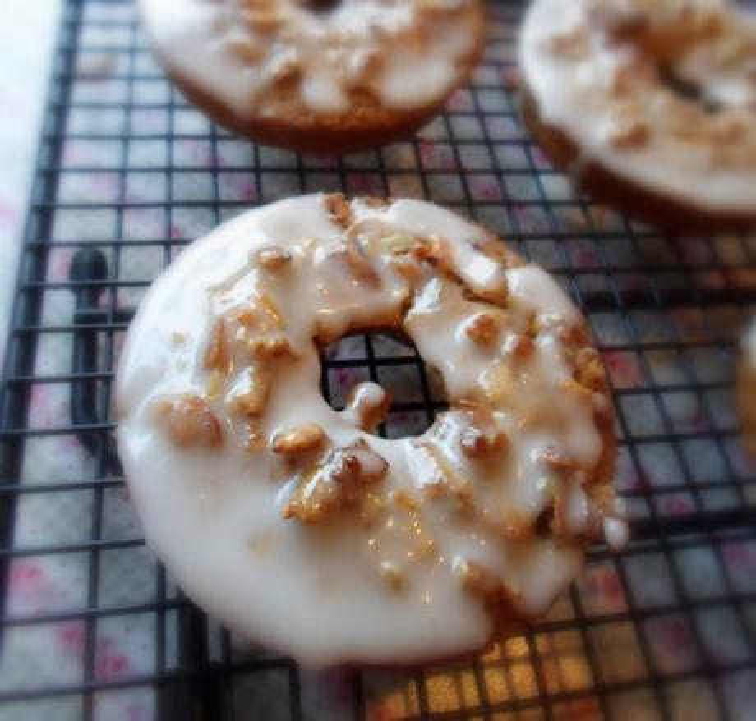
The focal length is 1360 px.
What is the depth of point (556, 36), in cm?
28.1
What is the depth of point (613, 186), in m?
0.268
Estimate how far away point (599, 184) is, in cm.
27.0
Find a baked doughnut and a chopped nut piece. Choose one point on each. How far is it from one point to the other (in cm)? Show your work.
Baked doughnut: pixel (324, 472), depth ≈ 20.0 cm
Chopped nut piece: pixel (334, 483), depth ≈ 19.8 cm
Difference in the image plane ≈ 0.2 cm
Depth difference = 20.0 − 19.8 = 0.2 cm
Straight-line distance = √(difference in the image plane² + depth difference²) = √(0.2² + 0.2²) = 0.3 cm
